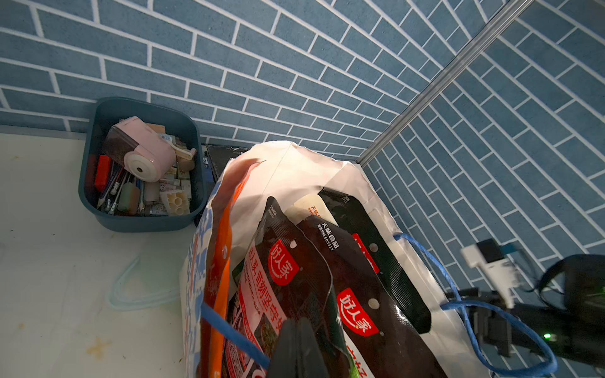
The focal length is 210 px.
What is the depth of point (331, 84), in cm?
53.8
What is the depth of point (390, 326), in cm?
17.6
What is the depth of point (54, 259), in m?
0.288
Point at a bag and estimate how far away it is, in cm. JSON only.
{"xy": [295, 172], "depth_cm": 21.8}
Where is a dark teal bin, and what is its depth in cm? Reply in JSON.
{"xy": [112, 109], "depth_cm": 38.1}
